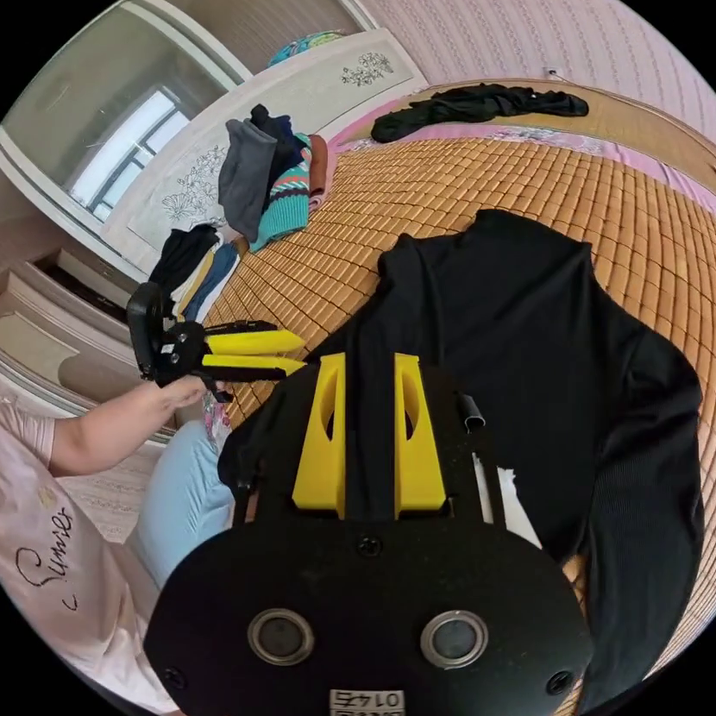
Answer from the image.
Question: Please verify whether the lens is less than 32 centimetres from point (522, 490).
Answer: yes

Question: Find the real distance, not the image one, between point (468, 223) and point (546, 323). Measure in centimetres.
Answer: 19.5 centimetres

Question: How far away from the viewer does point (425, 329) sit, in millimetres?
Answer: 263 millimetres

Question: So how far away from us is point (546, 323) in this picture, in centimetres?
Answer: 19.7 centimetres

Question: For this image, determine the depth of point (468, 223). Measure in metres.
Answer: 0.299 metres

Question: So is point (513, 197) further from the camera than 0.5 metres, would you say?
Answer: no

